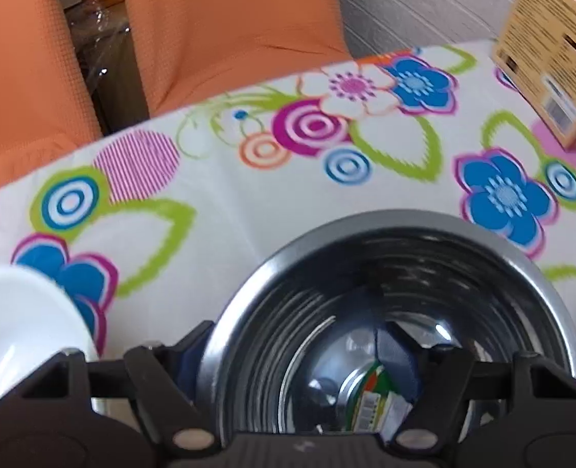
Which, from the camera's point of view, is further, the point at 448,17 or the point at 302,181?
the point at 448,17

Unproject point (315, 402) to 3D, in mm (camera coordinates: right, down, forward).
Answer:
(10, 64, 134)

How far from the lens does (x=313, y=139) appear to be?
0.233 metres

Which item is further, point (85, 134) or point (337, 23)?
point (337, 23)

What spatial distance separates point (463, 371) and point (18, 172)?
662mm

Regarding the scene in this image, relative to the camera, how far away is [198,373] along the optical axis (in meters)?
0.111

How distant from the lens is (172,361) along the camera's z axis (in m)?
0.101

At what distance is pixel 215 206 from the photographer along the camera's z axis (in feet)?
0.675

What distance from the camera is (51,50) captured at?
1.429 ft

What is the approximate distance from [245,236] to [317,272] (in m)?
0.077

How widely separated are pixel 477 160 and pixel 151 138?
216 mm

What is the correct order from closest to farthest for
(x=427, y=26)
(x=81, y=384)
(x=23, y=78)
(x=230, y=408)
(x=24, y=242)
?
(x=81, y=384)
(x=230, y=408)
(x=24, y=242)
(x=23, y=78)
(x=427, y=26)

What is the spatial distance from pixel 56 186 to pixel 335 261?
187mm

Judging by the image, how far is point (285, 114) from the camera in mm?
243

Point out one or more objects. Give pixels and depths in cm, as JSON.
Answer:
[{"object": "steel bowl", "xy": [397, 283], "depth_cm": 14.6}, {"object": "flowered tablecloth", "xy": [213, 212], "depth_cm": 20.4}]

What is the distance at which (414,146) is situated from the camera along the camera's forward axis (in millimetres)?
234

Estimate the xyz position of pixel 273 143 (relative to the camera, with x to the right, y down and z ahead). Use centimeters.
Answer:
(-0.9, -5.5, 23.0)

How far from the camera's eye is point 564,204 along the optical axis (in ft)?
0.714
